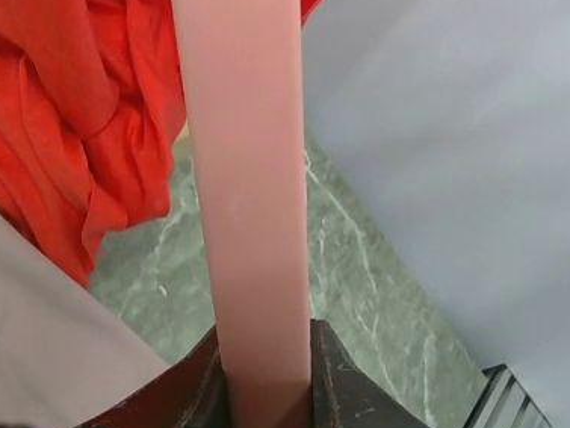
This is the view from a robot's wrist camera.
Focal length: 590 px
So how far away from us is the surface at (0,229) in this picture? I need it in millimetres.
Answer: It's 332 mm away.
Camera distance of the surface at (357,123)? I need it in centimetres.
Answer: Depth: 62.8 cm.
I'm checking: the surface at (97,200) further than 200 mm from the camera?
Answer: Yes
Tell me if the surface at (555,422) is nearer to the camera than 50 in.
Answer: Yes
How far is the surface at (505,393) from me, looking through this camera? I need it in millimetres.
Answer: About 631 mm from the camera.
